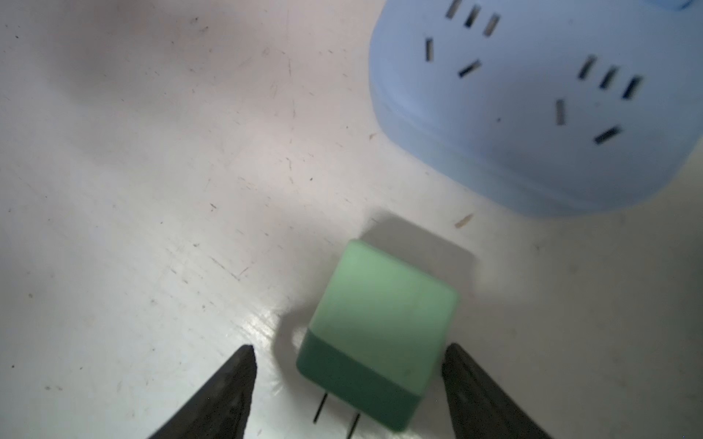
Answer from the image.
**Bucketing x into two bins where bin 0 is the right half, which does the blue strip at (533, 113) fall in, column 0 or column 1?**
column 0

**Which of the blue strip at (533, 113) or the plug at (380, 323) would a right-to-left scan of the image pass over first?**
the blue strip

